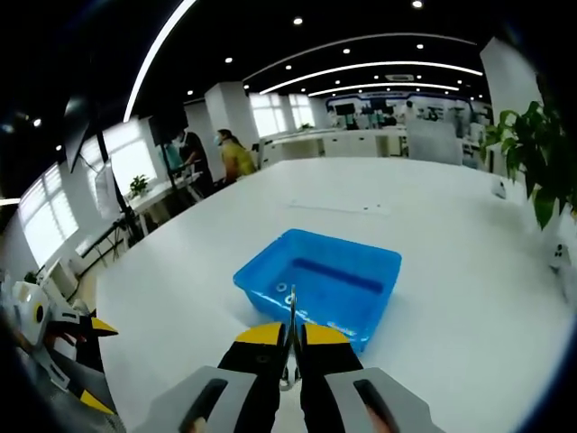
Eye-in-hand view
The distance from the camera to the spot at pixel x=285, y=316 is 7.4 in.
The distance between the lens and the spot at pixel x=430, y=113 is 121.1 in.
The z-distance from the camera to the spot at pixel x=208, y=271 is 12.9 in.
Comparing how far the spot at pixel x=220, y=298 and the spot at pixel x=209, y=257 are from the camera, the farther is the spot at pixel x=209, y=257.
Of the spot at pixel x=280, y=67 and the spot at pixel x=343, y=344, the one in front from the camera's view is the spot at pixel x=343, y=344.
